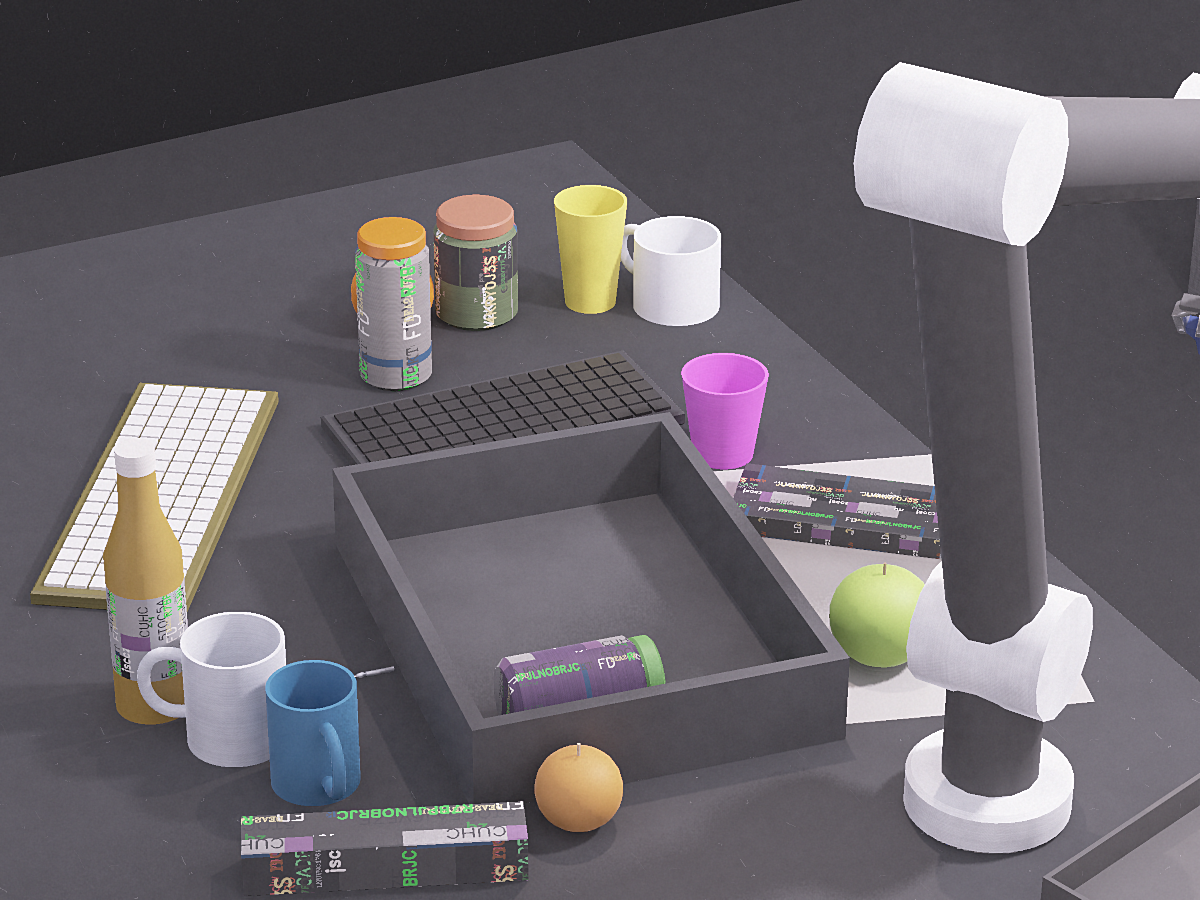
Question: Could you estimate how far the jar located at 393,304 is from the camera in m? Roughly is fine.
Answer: Measured from the camera, the jar located at 393,304 is 2.9 meters away.

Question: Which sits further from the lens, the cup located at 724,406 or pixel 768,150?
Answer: Measured from the camera, the farther of pixel 768,150 and the cup located at 724,406 is pixel 768,150.

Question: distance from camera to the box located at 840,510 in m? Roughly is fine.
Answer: From the viewpoint of this photo, the box located at 840,510 is 2.7 meters away.

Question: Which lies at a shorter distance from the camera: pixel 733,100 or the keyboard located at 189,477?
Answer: Comparing how far pixel 733,100 and the keyboard located at 189,477 are from the camera, the nearer is the keyboard located at 189,477.

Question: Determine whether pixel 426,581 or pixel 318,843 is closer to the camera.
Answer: In the depth comparison of pixel 426,581 and pixel 318,843, the closer one is pixel 318,843.

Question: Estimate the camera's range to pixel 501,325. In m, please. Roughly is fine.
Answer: Pixel 501,325 has a depth from the camera of 3.1 meters.

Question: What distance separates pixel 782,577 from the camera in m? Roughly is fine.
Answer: The distance between the lens and pixel 782,577 is 2.6 meters.

